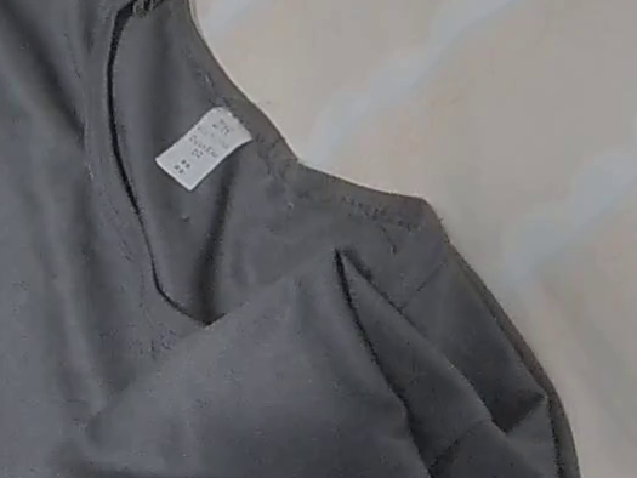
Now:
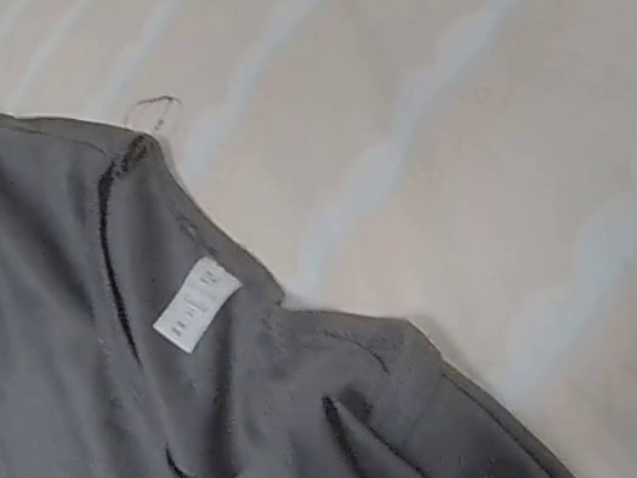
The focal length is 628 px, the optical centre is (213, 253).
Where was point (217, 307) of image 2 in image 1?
[225, 155]
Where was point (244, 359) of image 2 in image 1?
[244, 208]
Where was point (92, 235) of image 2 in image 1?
[97, 63]
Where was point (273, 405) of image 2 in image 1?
[267, 255]
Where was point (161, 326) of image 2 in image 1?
[163, 162]
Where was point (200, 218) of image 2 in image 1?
[217, 72]
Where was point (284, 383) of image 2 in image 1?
[282, 236]
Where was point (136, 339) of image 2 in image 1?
[130, 169]
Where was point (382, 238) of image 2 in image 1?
[401, 128]
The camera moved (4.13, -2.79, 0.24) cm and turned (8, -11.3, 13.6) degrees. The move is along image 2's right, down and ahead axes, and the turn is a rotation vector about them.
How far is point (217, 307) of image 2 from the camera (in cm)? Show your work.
In image 1: (225, 155)
Lens distortion: small
Corrected for the turn = (225, 155) rotated by (-8, 11.3, -13.6) degrees = (336, 227)
Parallax in x = 336 - 217 = 119 px
Pixels from centre = 336 - 213 = 123 px
Depth = (focal length * move right - pixels from centre * move ahead) / parallax = (628 * 4.13 - 123 * 0.24) / 119 = (2593.64 - 29.52) / 119 = 2564.12 / 119 = 21.5 cm
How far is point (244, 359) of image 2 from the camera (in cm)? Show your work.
In image 1: (244, 208)
Lens distortion: small
Corrected for the turn = (244, 208) rotated by (-8, 11.3, -13.6) degrees = (369, 274)
Parallax in x = 369 - 244 = 125 px
Pixels from centre = 369 - 213 = 156 px
Depth = (focal length * move right - pixels from centre * move ahead) / parallax = (628 * 4.13 - 156 * 0.24) / 125 = (2593.64 - 37.44) / 125 = 2556.2 / 125 = 20.4 cm
